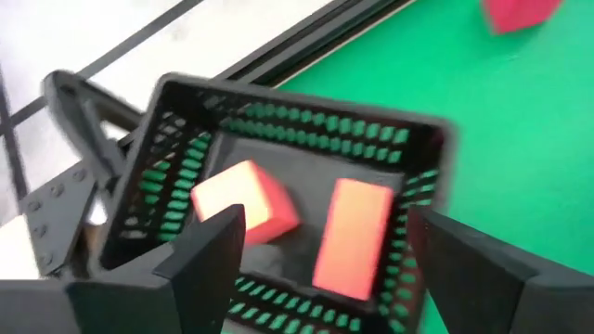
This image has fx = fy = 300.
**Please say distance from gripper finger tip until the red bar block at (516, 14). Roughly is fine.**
The fingertips are 7 inches from the red bar block at (516, 14).

